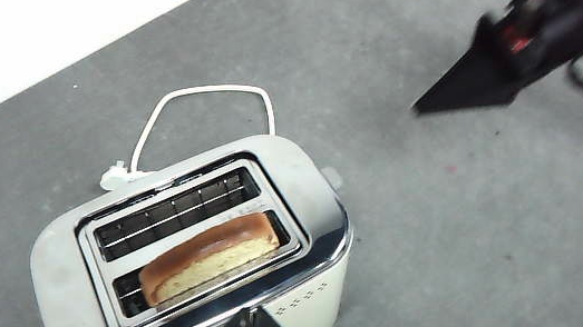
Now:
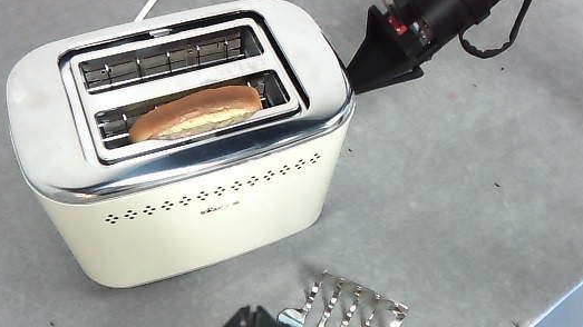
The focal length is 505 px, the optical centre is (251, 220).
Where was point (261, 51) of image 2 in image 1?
[258, 191]
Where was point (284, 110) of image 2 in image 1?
[286, 251]
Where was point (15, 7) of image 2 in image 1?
[28, 141]
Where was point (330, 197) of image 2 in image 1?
[346, 292]
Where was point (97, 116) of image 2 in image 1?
[115, 282]
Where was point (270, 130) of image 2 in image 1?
[275, 274]
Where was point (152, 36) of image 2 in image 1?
[157, 191]
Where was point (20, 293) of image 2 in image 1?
out of view
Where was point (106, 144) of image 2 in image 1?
[126, 310]
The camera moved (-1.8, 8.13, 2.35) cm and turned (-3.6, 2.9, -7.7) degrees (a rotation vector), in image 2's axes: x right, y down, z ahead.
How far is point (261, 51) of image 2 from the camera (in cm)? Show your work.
Match in image 1: (258, 191)
Lens distortion: small
With the camera's turn undone = (258, 191) rotated by (3.6, -2.9, 7.7) degrees = (238, 159)
Shift in y = 159 − 51 = 108 px
Pixels from centre = 159 − 220 = -61 px
Depth = (focal length × move down − pixels from centre × move ahead) ÷ shift = (505 × 8.13 − (-61) × 2.35) ÷ 108 = (4105.65 − (-143.35)) ÷ 108 = 4249 ÷ 108 = 39.3 cm
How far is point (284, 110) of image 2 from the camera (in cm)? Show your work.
Match in image 1: (286, 251)
Lens distortion: small
With the camera's turn undone = (286, 251) rotated by (3.6, -2.9, 7.7) degrees = (258, 222)
Shift in y = 222 − 110 = 112 px
Pixels from centre = 222 − 220 = 2 px
Depth = (focal length × move down − pixels from centre × move ahead) ÷ shift = (505 × 8.13 − 2 × 2.35) ÷ 112 = (4105.65 − 4.7) ÷ 112 = 4100.95 ÷ 112 = 36.6 cm
